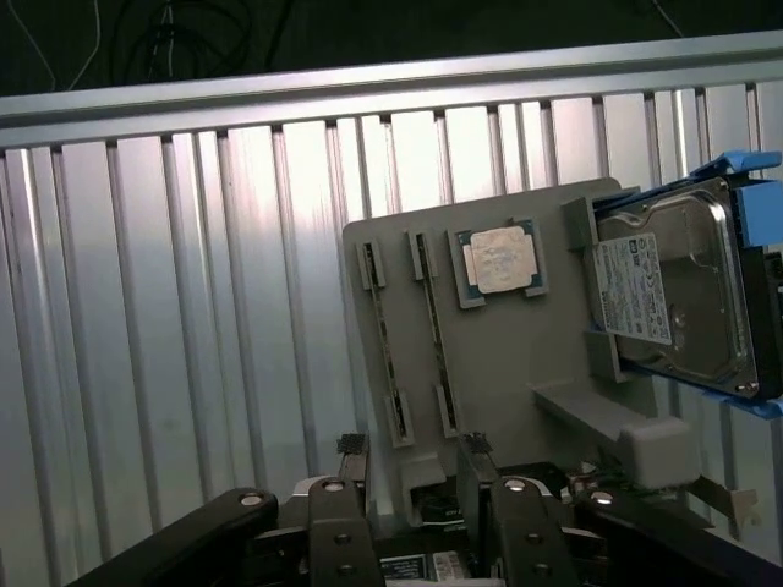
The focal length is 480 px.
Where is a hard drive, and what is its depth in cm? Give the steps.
Location: (686, 296)
Edge pixels: (683, 182), (683, 380)
Apparent size = 380 - 182 = 198 px
True size ≈ 10.4 cm
Distance from the camera = focal length * true size / apparent size = 480 * 10.4 / 198 = 25.2 cm
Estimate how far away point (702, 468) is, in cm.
36.9
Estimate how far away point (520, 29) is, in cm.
116.3
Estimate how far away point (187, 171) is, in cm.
35.0
